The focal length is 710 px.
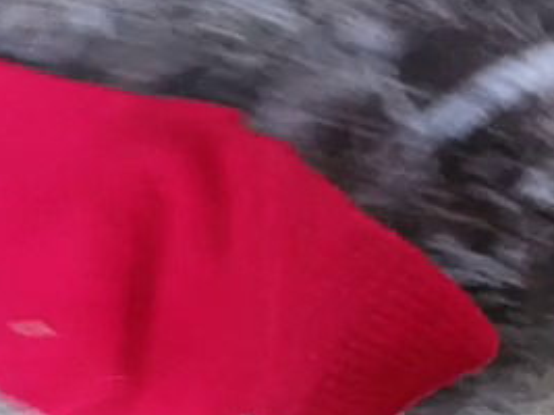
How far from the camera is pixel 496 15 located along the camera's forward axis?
0.385 ft

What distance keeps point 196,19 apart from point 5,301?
0.08 m

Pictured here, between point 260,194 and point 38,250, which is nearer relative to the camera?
point 260,194

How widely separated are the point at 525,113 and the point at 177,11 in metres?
0.07

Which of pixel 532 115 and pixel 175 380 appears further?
pixel 175 380

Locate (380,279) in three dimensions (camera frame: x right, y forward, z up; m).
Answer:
(0.014, 0.095, -0.010)

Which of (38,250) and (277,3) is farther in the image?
(38,250)

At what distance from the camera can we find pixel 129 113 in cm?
14.3

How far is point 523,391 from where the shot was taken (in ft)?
0.40

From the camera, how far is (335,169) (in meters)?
0.13

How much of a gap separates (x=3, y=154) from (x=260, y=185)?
0.06m

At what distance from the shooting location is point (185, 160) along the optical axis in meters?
0.14

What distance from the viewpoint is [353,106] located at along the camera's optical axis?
128 millimetres

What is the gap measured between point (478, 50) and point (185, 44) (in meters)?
0.06

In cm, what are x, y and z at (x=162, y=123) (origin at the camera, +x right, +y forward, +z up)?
(-2.3, 14.0, 1.7)

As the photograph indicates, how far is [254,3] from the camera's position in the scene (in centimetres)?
13.3

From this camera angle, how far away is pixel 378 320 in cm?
9.4

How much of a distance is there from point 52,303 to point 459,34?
0.334 ft

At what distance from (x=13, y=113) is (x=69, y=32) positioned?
0.02m

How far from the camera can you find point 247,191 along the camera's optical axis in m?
0.13

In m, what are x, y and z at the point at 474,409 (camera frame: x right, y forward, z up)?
(0.037, 0.127, -0.038)
